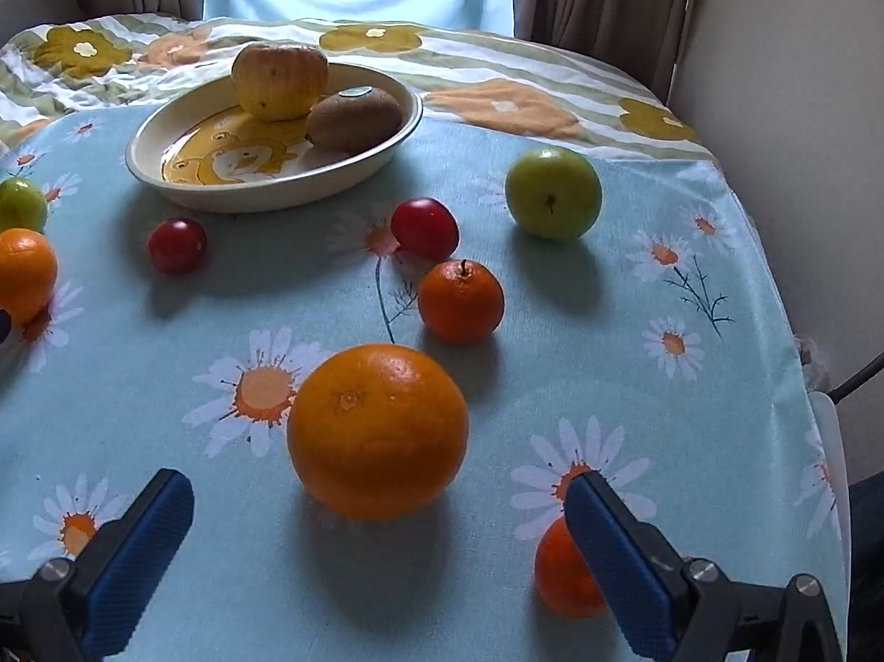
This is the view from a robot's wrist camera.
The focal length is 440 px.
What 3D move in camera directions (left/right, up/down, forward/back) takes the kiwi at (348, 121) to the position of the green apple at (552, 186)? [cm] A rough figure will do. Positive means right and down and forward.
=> [11, 6, -4]
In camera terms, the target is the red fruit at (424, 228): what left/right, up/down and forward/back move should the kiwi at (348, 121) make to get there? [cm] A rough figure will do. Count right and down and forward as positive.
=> [4, 8, -4]
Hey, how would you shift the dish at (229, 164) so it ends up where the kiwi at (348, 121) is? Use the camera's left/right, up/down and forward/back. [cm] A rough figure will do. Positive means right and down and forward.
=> [8, -2, -2]
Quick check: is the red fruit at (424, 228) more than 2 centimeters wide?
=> yes
